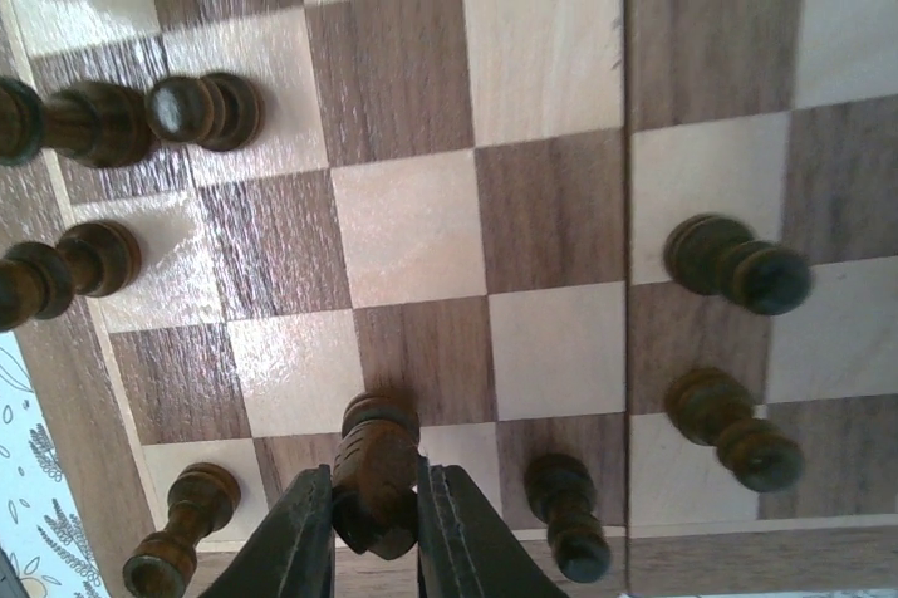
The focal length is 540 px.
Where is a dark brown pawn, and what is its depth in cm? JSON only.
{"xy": [708, 401], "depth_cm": 10.9}
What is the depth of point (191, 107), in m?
0.09
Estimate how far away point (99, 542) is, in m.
0.15
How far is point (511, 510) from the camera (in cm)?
13.2
